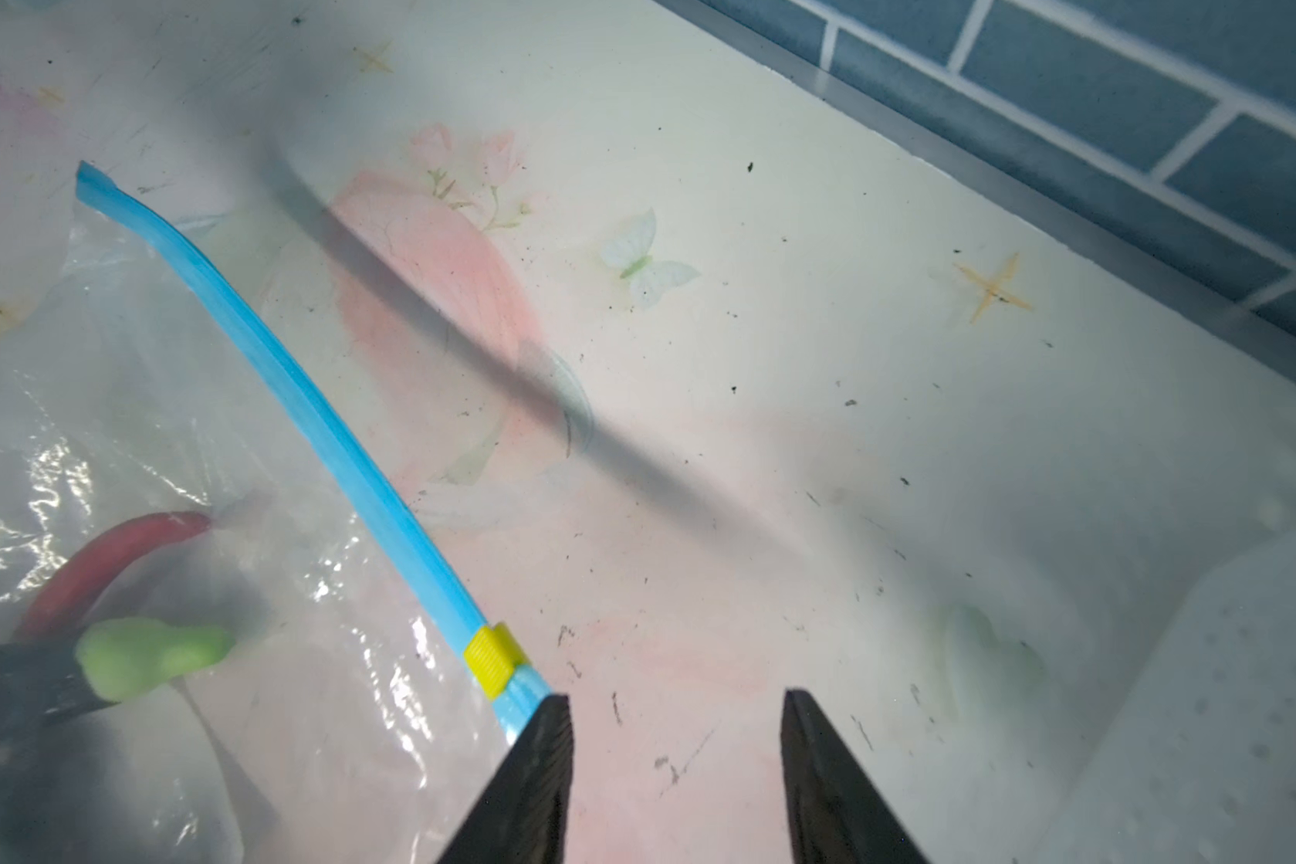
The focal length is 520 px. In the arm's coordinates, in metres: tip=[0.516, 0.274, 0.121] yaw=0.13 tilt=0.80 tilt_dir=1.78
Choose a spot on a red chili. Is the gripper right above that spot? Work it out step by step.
Red chili: pixel (76, 585)
Where the gripper would land: (686, 666)
Error right in the picture: about -0.251 m
Error up in the picture: about 0.031 m
Picture right, in the arm's axes = (cos(yaw), sin(yaw)) = (cos(0.13), sin(0.13)) = (0.992, 0.130)
Picture up, in the arm's axes = (-sin(yaw), cos(yaw)) = (-0.130, 0.992)
Move = error right * picture right + error up * picture up = -0.251 * (0.992, 0.130) + 0.031 * (-0.130, 0.992) = (-0.253, -0.002) m
Target = tip + move = (0.516, 0.274) + (-0.253, -0.002) = (0.263, 0.272) m
Distance to move = sqrt((-0.253)^2 + (-0.002)^2) = 0.253 m
Lined up (within 0.02 m)? 0.253 >= 0.02, so no
